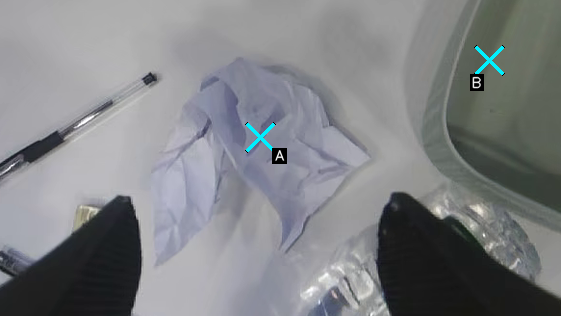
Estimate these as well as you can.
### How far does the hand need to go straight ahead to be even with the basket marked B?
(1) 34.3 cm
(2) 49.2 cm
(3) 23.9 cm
3

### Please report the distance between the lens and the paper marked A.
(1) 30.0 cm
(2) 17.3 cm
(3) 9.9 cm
1

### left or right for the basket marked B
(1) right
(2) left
1

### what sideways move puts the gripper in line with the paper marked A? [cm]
right by 0.6 cm

